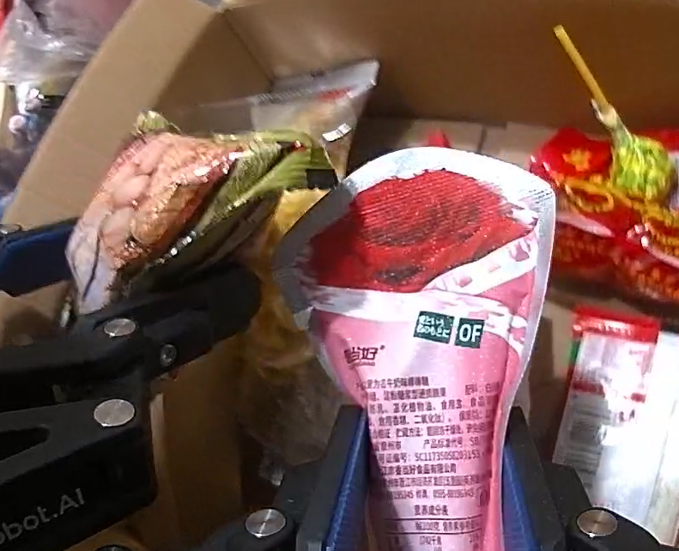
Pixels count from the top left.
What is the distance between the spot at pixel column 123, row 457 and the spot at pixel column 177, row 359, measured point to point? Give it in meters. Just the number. 0.038
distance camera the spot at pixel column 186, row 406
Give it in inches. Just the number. 6.8
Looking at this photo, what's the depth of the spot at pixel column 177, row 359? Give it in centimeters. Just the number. 11.3
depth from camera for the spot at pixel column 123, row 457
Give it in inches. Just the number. 3.0
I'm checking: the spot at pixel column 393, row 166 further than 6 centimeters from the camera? yep
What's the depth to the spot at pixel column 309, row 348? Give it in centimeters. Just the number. 17.8
